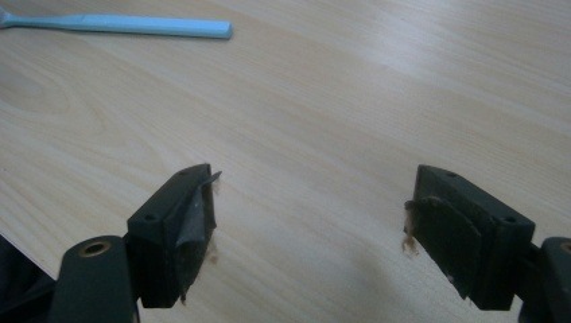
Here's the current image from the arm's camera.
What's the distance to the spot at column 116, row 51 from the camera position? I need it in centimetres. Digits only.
19.2
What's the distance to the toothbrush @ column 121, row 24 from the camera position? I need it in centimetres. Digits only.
19.4
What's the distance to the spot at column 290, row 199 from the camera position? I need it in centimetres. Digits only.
14.2
